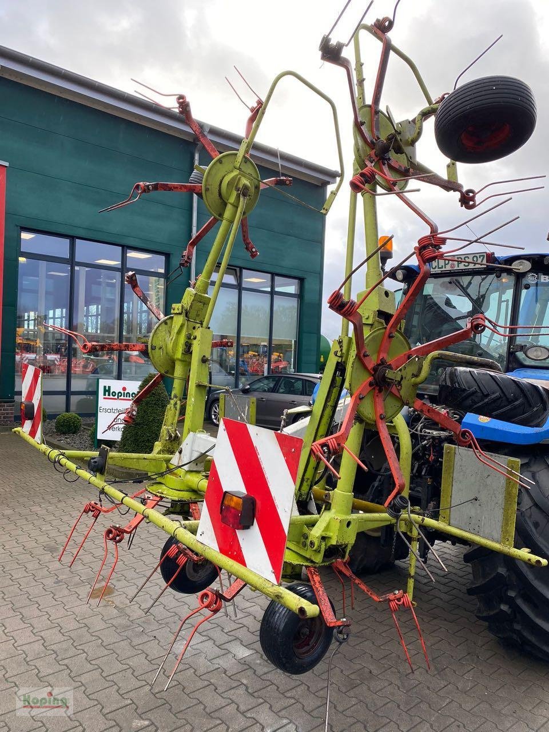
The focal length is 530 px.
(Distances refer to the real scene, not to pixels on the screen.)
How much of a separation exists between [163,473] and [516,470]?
2126mm

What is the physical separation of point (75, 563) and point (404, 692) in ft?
8.93

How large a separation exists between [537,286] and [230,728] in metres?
3.36

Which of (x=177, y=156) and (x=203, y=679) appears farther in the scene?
(x=177, y=156)

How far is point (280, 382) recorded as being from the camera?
36.4 ft

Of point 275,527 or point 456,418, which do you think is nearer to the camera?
point 275,527

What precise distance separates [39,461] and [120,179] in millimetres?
6490

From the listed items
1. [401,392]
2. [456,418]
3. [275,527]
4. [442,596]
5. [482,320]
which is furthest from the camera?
[442,596]

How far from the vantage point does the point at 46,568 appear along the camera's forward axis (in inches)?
164

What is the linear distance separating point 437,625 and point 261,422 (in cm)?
754

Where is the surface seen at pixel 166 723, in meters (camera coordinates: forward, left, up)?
(2.48, 0.50, -1.66)

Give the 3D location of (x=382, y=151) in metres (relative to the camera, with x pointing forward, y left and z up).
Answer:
(3.04, -0.61, 1.22)

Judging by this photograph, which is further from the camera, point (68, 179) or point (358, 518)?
point (68, 179)

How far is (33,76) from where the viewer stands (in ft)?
32.8

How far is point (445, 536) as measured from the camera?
3.28 m

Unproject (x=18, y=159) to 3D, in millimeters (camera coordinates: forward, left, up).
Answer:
(10172, 4880, 3942)

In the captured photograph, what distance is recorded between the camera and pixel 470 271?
13.3ft

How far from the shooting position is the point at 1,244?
981 cm

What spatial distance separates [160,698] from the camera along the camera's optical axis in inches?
105

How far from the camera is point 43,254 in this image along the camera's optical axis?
1075 cm

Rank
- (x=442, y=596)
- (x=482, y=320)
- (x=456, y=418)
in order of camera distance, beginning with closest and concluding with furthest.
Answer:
1. (x=482, y=320)
2. (x=456, y=418)
3. (x=442, y=596)

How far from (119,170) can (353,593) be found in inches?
412

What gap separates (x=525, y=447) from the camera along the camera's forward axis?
3.09 m
